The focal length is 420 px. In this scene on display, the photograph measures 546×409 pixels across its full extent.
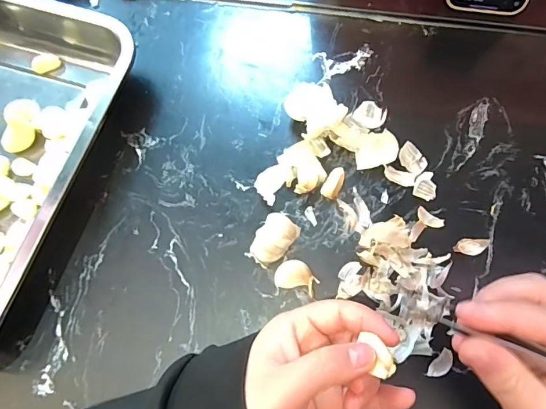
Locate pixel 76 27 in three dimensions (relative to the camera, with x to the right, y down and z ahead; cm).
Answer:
(-19.2, -17.7, 44.5)

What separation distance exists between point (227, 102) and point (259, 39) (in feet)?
0.25

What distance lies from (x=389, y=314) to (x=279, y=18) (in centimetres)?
30.2

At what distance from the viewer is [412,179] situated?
0.36m

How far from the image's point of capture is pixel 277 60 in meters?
0.41

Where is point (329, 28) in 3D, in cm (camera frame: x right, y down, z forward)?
(5.7, -17.6, 41.1)

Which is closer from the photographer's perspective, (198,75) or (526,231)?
(526,231)

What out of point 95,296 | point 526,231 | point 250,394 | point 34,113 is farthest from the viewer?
point 34,113

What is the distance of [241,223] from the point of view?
1.237ft

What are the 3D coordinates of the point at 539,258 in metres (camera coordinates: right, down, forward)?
(0.225, 0.046, 0.329)

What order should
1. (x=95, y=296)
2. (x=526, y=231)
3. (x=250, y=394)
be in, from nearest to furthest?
(x=250, y=394) → (x=526, y=231) → (x=95, y=296)

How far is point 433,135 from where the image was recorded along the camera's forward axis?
0.37 meters

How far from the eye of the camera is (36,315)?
1.232 ft

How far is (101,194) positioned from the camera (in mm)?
400

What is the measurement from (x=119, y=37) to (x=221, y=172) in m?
0.14

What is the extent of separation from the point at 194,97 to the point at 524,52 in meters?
0.33

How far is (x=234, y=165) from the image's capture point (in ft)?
1.29

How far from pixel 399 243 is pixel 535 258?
11.8 centimetres

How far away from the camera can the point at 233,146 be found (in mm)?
397

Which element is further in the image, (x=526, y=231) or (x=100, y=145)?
(x=100, y=145)

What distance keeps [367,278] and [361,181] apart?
85 mm

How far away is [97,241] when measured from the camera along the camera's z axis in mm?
388
